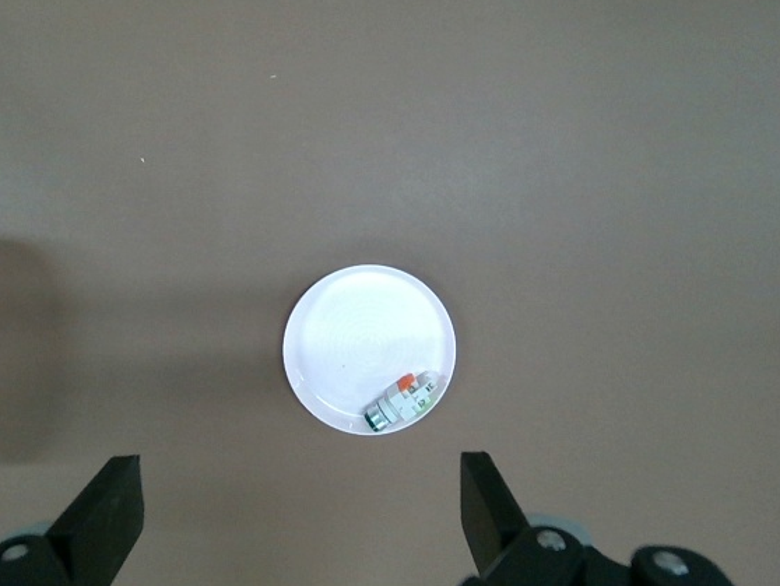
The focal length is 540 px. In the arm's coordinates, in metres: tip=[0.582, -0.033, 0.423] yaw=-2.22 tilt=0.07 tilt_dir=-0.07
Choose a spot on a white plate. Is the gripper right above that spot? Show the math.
White plate: pixel (348, 334)
Spot straight below the gripper: (339, 299)
Gap right in the image: about 0.010 m
Gap up in the image: about -0.039 m
Image right, in the arm's axes = (cos(yaw), sin(yaw)) = (cos(-2.22), sin(-2.22)) = (-0.605, -0.797)
Image up, in the arm's axes = (-sin(yaw), cos(yaw)) = (0.797, -0.605)
Move = gap right * image right + gap up * image up = 0.010 * (-0.605, -0.797) + (-0.039) * (0.797, -0.605) = (-0.037, 0.016) m
New position = tip + move = (0.582, -0.033) + (-0.037, 0.016) = (0.545, -0.017) m
Length of the move = sqrt((-0.037)^2 + 0.016^2) = 0.040 m
Lined up (within 0.02 m)? 0.040 >= 0.02, so no
